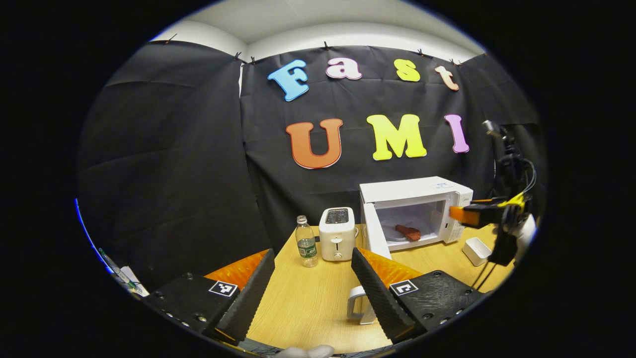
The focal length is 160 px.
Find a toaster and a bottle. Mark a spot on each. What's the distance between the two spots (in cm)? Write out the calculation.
Toaster: at (337, 233), depth ≈ 44.6 cm
Bottle: at (306, 242), depth ≈ 43.6 cm
Gap in the image plane ≈ 9.4 cm
Depth gap = 44.6 − 43.6 = 1.0 cm
Total distance = √(gap in the image plane² + depth gap²) = √(9.4² + 1.0²) = 9.5 cm
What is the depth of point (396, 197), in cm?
42.1
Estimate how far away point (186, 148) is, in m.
0.494
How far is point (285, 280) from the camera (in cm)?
39.4
